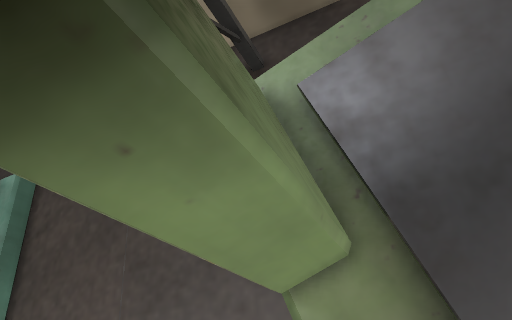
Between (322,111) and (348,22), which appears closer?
(322,111)

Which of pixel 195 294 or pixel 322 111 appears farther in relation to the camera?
pixel 195 294

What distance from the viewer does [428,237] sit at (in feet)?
1.89

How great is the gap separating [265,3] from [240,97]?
186.8cm

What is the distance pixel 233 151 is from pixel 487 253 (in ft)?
1.33

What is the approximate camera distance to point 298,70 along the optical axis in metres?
0.89

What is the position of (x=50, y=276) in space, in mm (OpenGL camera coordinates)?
(-1114, -631, -2137)

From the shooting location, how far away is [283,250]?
0.54m

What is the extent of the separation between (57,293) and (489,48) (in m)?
2.19

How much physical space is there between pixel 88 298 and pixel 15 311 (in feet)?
1.71

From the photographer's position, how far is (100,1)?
0.21 metres

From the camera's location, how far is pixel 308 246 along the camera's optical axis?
0.56m

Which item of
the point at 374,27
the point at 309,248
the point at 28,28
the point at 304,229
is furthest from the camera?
the point at 374,27

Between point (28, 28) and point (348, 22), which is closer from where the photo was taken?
point (28, 28)

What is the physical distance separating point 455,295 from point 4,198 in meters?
2.58

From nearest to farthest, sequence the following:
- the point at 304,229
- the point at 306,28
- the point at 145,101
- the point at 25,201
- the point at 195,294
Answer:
the point at 145,101 → the point at 304,229 → the point at 195,294 → the point at 306,28 → the point at 25,201

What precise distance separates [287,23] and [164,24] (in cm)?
210.1

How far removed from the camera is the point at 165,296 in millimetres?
1769

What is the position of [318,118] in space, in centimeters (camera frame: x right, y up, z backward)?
(12.4, 8.3, -78.5)

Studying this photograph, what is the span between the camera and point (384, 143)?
670 mm

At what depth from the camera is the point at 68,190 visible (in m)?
0.30

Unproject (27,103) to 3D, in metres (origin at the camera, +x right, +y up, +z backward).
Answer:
(-0.138, 0.034, -0.238)

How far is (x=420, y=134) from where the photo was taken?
0.65m
